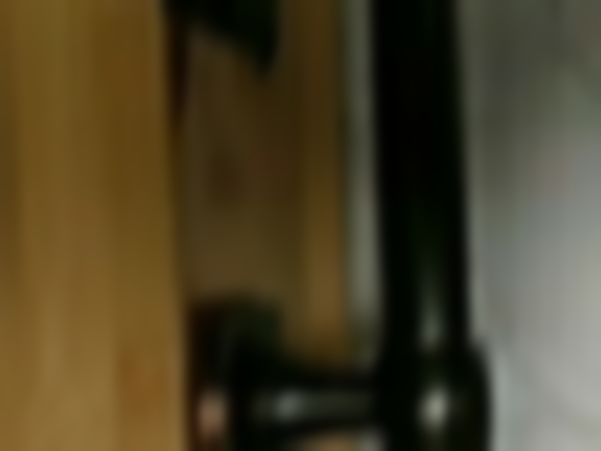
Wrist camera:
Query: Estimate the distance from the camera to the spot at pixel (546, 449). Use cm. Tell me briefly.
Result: About 28.3 cm from the camera.
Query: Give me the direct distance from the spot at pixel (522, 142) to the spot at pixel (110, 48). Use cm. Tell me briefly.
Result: approx 15.0 cm
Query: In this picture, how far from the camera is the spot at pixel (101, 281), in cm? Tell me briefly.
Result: Around 18.9 cm.
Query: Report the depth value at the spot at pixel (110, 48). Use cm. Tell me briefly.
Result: 19.2 cm, roughly.
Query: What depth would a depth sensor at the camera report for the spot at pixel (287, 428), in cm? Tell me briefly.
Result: 21.2 cm.
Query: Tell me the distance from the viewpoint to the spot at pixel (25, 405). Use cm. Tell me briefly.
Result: Roughly 19.3 cm.
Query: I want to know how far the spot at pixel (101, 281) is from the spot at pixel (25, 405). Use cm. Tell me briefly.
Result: Somewhere around 3.2 cm.
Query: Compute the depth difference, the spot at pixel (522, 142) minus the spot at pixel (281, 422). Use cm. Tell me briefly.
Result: by 8.2 cm
